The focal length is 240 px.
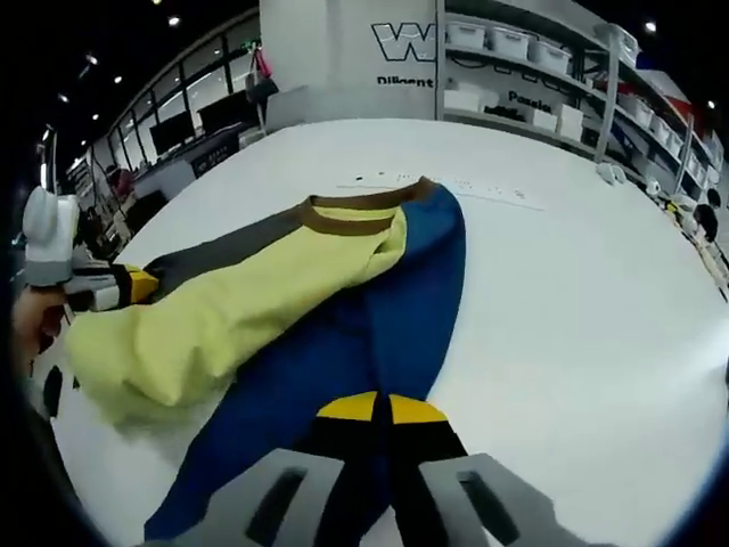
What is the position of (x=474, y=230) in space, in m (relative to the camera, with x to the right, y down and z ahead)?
(0.095, -0.054, 0.220)

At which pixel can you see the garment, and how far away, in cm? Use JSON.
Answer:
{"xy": [377, 308], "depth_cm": 14.6}

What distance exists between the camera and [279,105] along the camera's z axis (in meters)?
1.528

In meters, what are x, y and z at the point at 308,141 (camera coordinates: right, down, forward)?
(-0.178, -0.364, 0.514)

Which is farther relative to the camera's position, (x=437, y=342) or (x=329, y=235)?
(x=329, y=235)

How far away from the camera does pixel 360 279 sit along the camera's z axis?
0.145 metres

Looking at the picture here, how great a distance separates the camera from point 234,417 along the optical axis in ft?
0.341

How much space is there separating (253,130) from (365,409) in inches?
95.81

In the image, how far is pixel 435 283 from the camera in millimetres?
159

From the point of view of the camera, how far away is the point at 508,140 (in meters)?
0.538

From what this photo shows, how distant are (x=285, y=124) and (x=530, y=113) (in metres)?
2.114

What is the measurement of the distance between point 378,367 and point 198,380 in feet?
0.349

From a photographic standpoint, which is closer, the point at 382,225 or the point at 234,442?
the point at 234,442

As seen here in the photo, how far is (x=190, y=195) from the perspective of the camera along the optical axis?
375 millimetres

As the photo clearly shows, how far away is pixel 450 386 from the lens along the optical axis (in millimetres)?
123

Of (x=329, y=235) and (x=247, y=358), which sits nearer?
(x=247, y=358)

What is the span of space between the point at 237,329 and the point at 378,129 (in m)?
0.640

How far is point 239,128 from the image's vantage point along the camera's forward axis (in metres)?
1.551

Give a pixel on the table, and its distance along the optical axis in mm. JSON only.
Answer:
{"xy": [570, 298], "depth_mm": 158}
